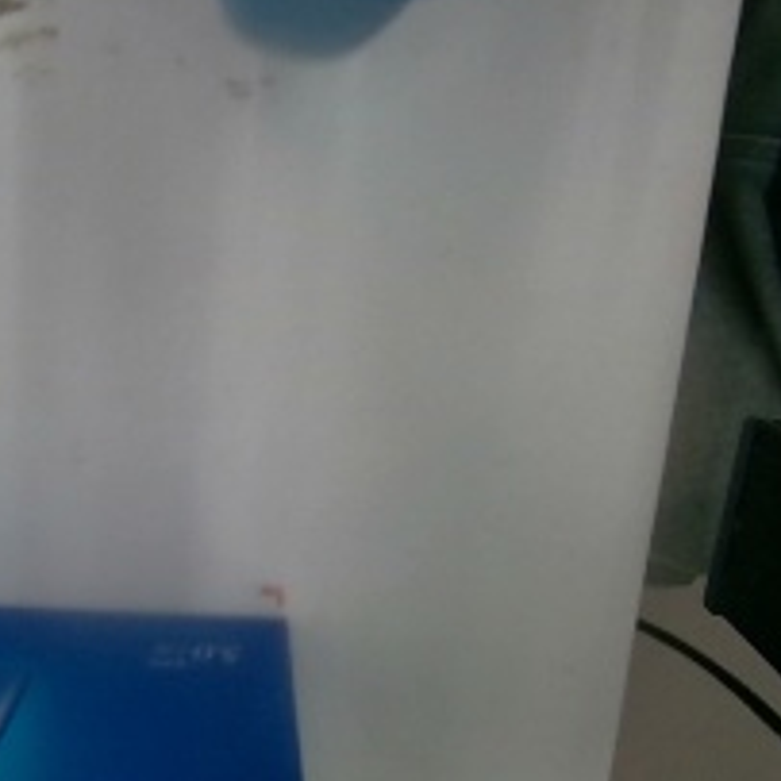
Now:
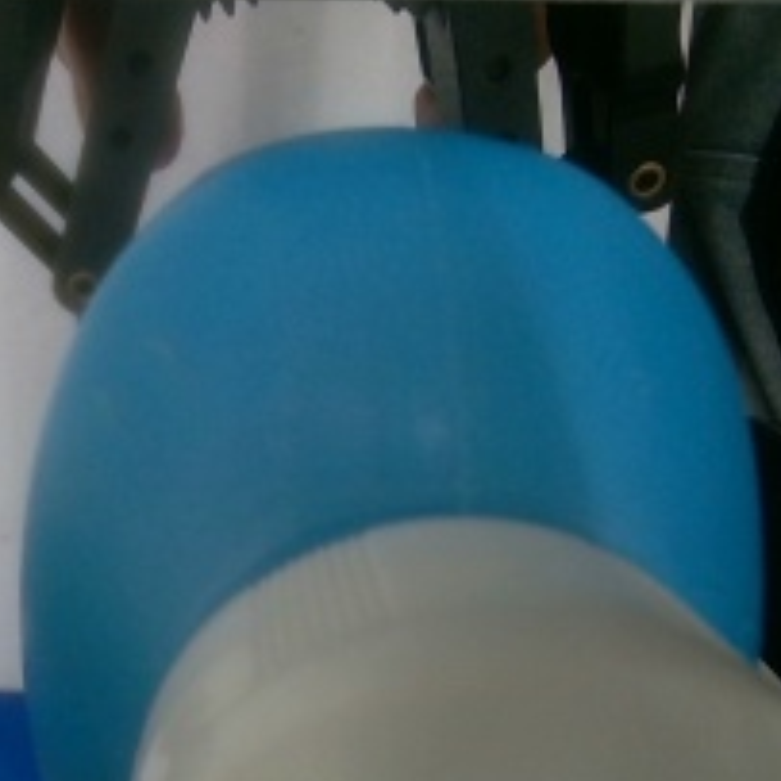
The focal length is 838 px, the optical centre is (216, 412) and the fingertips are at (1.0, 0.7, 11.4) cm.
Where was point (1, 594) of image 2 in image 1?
[81, 514]
